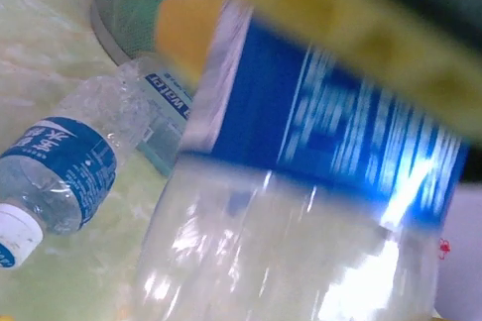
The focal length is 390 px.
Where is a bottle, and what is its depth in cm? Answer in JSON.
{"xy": [53, 178], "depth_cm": 21.3}
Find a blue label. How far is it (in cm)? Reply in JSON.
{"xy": [70, 149], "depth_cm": 22.6}
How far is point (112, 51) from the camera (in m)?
0.41
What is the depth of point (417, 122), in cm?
6.5
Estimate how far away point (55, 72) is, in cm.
34.8
